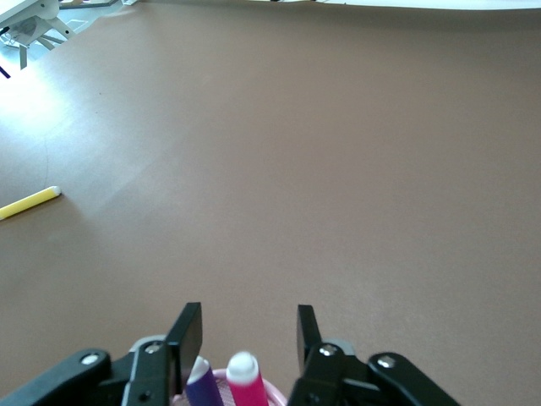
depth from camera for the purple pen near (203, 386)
16.2 centimetres
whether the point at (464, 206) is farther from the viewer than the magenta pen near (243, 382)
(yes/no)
yes
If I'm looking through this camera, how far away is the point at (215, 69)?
59.8 centimetres
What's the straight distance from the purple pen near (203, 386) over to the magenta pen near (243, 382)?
3.3 centimetres
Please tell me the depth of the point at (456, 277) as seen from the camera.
26.0 centimetres
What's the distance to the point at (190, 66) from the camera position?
63.7 centimetres
